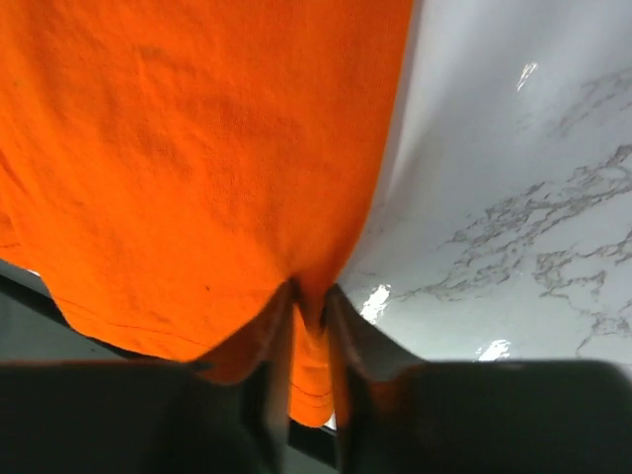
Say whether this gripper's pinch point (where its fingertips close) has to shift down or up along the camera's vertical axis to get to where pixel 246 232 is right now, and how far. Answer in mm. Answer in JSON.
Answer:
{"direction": "up", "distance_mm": 23}

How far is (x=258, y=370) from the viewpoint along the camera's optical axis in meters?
0.069

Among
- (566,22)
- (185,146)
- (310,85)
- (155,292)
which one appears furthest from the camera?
(155,292)

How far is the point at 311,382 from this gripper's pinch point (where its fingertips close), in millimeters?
43

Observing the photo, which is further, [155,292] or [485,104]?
[155,292]

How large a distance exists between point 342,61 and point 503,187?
58 mm

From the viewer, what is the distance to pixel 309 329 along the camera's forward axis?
151 mm

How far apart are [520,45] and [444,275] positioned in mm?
71

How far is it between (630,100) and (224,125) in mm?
108

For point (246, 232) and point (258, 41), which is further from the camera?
point (246, 232)

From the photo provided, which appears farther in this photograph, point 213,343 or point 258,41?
point 213,343

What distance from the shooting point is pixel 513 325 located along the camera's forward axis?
13.3 cm

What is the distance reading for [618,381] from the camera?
1.31 inches

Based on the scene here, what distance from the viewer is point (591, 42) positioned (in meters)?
0.088

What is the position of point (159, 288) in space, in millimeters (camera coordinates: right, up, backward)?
(-69, -23, -172)

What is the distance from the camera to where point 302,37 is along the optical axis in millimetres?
103

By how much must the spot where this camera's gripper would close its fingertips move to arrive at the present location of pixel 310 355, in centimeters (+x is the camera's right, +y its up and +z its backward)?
(0.0, -2.7, -0.8)

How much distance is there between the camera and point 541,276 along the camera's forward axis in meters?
0.121

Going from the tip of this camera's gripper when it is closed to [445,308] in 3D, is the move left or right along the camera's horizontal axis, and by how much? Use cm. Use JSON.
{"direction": "right", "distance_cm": 4.9}

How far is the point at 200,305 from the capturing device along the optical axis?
0.171 meters

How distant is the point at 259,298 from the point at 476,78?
109 mm

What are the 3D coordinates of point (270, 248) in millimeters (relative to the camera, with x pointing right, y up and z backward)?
(-16, -4, -141)

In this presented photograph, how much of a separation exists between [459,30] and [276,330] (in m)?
0.087

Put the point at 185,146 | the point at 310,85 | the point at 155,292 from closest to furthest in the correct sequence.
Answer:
the point at 310,85 → the point at 185,146 → the point at 155,292

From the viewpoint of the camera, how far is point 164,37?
0.371 feet

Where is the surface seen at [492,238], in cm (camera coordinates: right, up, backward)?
(5.5, 0.0, -11.9)

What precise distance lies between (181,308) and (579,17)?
6.72 inches
